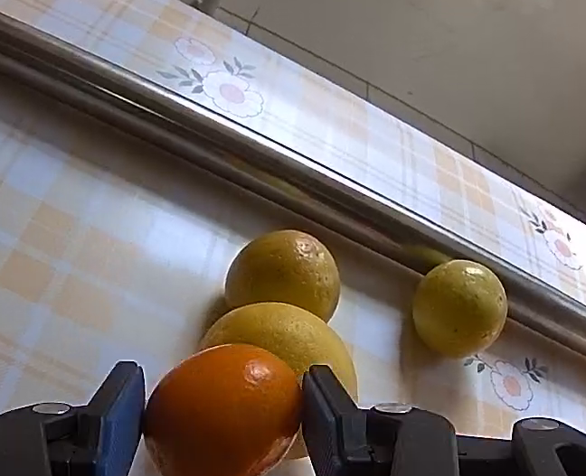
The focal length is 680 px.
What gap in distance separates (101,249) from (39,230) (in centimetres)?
2.7

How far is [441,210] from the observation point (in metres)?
0.422

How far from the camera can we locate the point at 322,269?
0.269 metres

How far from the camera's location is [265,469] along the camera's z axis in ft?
0.463

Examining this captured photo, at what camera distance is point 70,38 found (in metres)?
0.349

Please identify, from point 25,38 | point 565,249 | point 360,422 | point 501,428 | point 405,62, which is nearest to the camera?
point 360,422

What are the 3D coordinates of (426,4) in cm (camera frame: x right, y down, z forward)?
(29.2, -49.4, 136.6)

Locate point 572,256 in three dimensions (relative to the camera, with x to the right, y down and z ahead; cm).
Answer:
(21.2, 1.4, 48.2)

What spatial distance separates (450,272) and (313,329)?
0.116m

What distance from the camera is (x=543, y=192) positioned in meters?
1.642

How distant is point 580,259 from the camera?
48.2 cm

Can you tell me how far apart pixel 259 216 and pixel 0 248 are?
0.431ft

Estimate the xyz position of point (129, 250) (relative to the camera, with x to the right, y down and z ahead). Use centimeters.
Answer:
(-6.9, 0.6, 28.2)

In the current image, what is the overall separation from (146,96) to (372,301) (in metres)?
0.149

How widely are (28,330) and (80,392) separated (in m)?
0.031

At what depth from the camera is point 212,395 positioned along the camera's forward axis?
0.447 ft

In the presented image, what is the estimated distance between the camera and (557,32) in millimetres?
1372

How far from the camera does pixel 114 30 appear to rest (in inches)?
14.79

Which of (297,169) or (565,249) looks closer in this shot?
(297,169)

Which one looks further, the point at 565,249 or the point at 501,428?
the point at 565,249

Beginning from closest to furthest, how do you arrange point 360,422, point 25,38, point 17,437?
point 17,437 → point 360,422 → point 25,38

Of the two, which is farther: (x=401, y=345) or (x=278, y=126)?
(x=278, y=126)

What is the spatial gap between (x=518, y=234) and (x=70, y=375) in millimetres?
331
